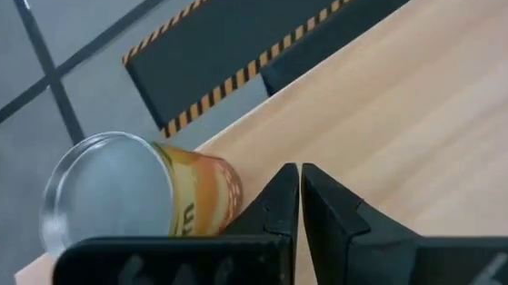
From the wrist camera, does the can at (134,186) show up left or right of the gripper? left
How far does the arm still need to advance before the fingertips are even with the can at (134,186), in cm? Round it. 1 centimeter
